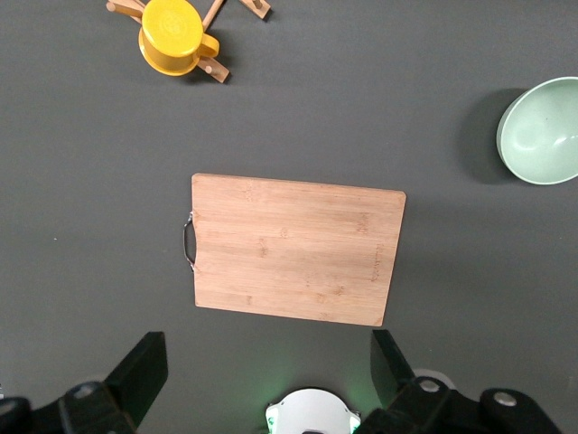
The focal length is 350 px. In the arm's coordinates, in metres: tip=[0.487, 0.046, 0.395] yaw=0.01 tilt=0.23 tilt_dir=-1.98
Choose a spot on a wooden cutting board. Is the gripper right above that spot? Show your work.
Wooden cutting board: at (297, 249)
Spot straight below the gripper: (309, 185)
Error right in the picture ≈ -0.019 m
Error up in the picture ≈ -0.106 m
Picture right, in the arm's axes = (cos(yaw), sin(yaw)) = (cos(0.01), sin(0.01)) = (1.000, 0.010)
Picture up, in the arm's axes = (-sin(yaw), cos(yaw)) = (-0.010, 1.000)
Move = error right * picture right + error up * picture up = -0.019 * (1.000, 0.010) + (-0.106) * (-0.010, 1.000) = (-0.018, -0.106) m
Target = tip + move = (0.487, 0.046) + (-0.018, -0.106) = (0.469, -0.060) m
Distance to move = sqrt((-0.018)^2 + (-0.106)^2) = 0.108 m
Lined up (within 0.02 m)? 0.108 >= 0.02, so no
